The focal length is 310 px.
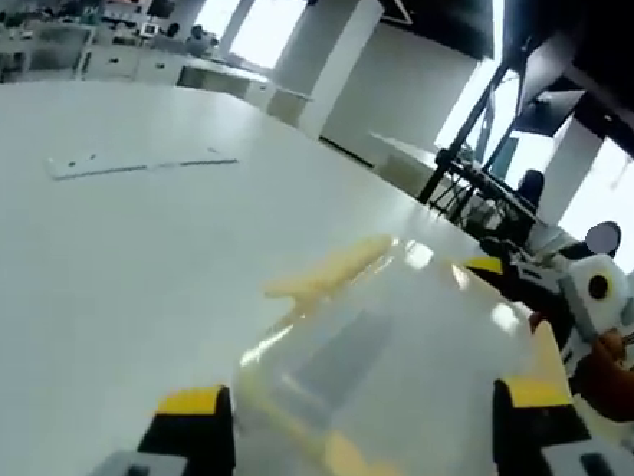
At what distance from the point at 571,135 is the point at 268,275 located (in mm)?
5427

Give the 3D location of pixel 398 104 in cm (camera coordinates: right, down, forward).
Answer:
(127.7, -219.5, 448.3)

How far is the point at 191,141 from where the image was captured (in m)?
0.455

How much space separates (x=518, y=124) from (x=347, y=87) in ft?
12.842

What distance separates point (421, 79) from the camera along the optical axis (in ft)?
13.974

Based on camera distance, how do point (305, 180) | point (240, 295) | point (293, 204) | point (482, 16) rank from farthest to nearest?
point (482, 16) > point (305, 180) > point (293, 204) > point (240, 295)

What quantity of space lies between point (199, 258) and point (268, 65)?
219.00 inches

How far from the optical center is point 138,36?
333.4 cm

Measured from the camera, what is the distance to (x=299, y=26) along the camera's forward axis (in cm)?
427.5

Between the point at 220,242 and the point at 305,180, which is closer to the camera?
the point at 220,242

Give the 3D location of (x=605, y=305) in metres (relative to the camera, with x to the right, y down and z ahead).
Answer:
(0.250, 0.058, 0.170)

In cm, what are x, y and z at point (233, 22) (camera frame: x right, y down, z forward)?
(-185.6, -435.4, 488.6)

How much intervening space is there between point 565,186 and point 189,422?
5453 millimetres

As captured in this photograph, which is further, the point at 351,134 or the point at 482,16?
the point at 351,134

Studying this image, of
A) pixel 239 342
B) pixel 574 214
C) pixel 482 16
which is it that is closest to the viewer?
pixel 239 342

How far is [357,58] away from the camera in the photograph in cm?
425.1

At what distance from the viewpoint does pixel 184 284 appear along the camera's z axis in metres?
0.202

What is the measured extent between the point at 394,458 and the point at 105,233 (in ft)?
0.855

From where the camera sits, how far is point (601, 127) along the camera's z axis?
300.4 cm

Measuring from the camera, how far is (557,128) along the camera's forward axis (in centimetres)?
104.0

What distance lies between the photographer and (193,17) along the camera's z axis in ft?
15.067

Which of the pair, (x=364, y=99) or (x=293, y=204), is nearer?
(x=293, y=204)

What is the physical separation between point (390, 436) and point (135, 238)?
0.234 m
